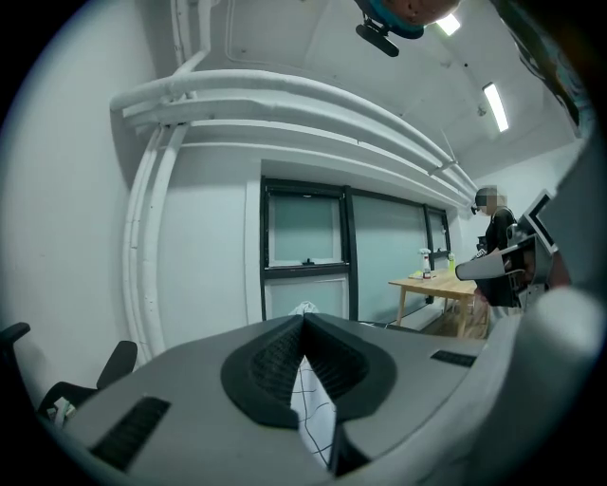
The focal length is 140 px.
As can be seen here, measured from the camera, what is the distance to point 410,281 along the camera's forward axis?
107.4 cm

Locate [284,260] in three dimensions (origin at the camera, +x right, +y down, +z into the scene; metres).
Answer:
(-0.162, 0.185, 1.296)

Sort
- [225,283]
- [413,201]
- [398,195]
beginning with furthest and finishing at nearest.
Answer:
1. [413,201]
2. [398,195]
3. [225,283]

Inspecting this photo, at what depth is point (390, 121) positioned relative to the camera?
769mm

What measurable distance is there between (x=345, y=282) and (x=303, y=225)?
2.390 ft

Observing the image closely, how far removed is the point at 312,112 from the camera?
77.2 centimetres

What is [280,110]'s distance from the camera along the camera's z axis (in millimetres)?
730

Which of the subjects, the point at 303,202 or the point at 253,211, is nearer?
the point at 253,211

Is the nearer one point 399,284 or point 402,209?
point 399,284

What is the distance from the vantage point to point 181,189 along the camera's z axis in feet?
2.631

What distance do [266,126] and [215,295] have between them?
1.252 metres

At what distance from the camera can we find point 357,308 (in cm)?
133.2

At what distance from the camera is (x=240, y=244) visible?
2.915ft

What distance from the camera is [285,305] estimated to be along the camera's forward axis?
4.068 ft

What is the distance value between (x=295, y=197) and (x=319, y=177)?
30.6 centimetres

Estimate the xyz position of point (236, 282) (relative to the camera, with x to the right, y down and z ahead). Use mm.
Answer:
(-418, 271, 854)

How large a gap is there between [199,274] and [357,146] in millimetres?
1621

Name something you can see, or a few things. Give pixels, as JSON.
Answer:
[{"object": "tablecloth", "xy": [312, 403]}, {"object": "person", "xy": [496, 236]}]
